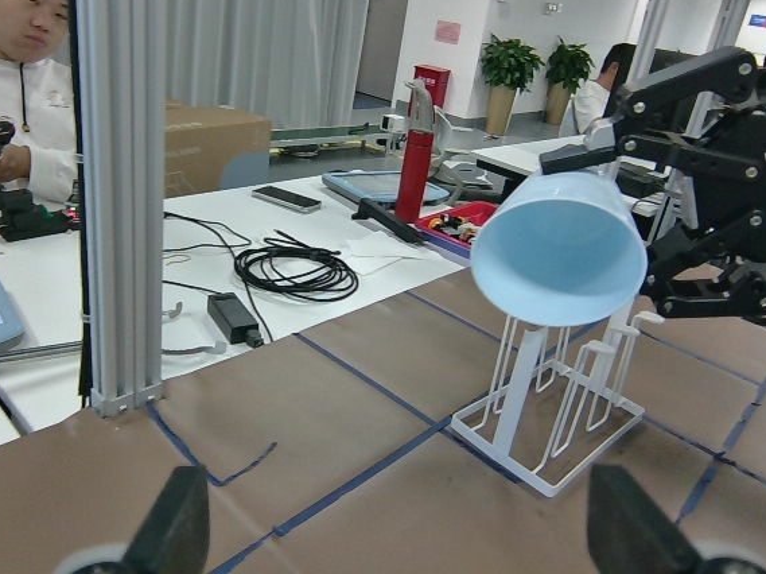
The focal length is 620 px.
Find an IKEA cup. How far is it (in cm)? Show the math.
Position in the image: (558, 258)
Edges: (472, 255), (644, 243)
Size in the image = sqrt((644 - 472)**2 + (255 - 243)**2) = 172 px
True size ~ 9.7 cm
Depth = focal length * true size / size in the image = 620 * 9.7 / 172 = 35.0 cm
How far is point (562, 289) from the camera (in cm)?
38.5
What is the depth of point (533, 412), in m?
0.75
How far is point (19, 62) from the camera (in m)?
1.43
